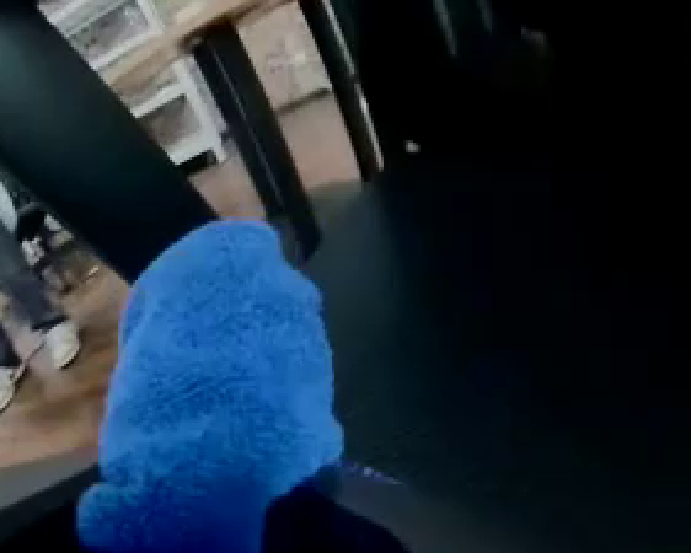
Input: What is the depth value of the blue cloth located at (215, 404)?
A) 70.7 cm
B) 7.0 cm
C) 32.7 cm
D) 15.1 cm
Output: B
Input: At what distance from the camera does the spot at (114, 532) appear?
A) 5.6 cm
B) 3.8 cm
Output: A
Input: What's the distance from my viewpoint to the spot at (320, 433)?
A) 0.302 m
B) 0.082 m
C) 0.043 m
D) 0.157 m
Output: B
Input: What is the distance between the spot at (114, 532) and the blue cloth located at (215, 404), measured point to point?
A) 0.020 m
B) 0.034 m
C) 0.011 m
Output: B
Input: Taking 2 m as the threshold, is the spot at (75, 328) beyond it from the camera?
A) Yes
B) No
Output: B
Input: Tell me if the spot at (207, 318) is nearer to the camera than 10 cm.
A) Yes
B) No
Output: A
